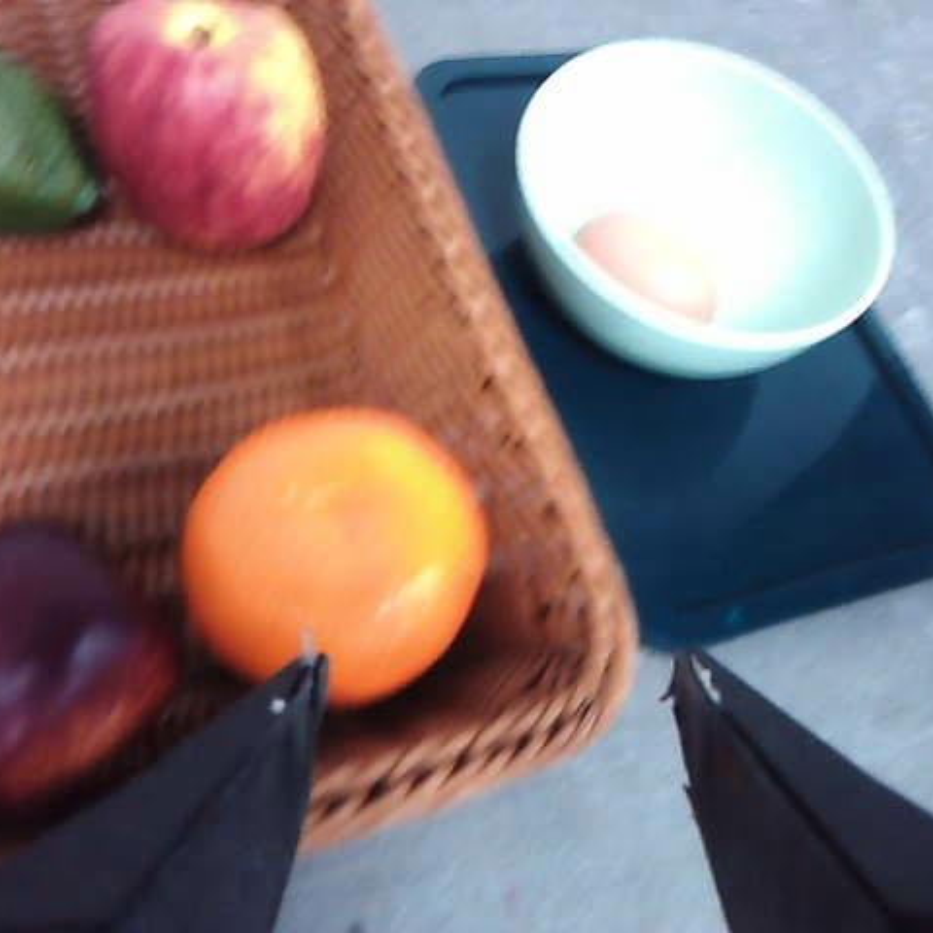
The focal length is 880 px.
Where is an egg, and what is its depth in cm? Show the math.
Pixel: (632, 247)
Opposite edges: (593, 220), (716, 302)
Span in pixels = √((716 - 593)² + (302 - 220)²) = 148 px
True span ≈ 6.0 cm
Distance = focal length × true span / span in pixels = 880 × 6.0 / 148 = 35.7 cm
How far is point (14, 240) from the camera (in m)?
0.292
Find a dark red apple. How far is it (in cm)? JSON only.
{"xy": [14, 661], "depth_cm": 18.3}
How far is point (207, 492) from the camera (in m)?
0.221
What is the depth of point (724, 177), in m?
0.368
